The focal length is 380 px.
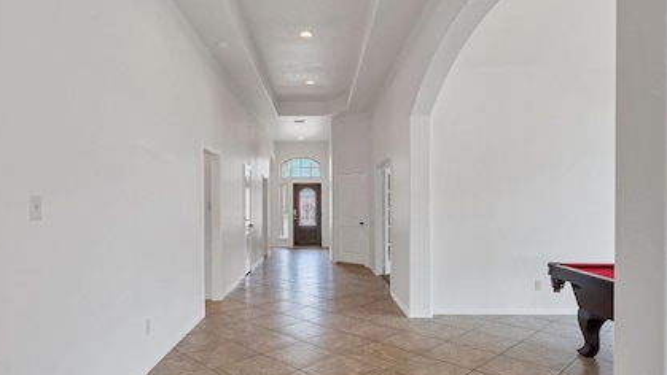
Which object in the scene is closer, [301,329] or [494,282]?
[301,329]

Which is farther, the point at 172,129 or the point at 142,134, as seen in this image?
the point at 172,129

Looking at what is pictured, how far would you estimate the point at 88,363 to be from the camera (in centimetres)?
207

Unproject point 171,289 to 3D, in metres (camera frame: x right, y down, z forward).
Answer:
(-1.48, 0.93, 3.31)

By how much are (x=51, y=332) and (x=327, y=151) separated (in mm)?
10303

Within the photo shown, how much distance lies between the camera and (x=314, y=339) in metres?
3.65

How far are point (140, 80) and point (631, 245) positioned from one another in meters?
3.03

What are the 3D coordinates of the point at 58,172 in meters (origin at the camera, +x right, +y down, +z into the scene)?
(-1.43, -0.07, 1.88)

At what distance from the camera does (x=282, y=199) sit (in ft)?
38.6

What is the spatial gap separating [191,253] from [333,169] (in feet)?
17.5

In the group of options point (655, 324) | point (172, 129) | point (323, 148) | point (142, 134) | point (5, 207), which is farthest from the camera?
point (323, 148)

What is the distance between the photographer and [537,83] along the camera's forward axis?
4.68 meters

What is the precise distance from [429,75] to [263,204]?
6.07m

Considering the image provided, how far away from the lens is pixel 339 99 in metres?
7.97

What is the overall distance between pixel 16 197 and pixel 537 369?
3627 mm

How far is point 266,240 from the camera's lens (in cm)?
975

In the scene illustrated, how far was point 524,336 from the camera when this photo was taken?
387 cm

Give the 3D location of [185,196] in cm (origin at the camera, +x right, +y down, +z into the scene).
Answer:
(-150, 10, 373)

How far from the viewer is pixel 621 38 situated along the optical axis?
1.37 metres

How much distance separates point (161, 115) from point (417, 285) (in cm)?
327

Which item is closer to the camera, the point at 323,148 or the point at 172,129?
the point at 172,129

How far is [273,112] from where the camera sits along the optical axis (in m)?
7.58

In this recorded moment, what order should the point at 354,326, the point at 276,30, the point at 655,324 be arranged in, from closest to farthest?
the point at 655,324 → the point at 354,326 → the point at 276,30
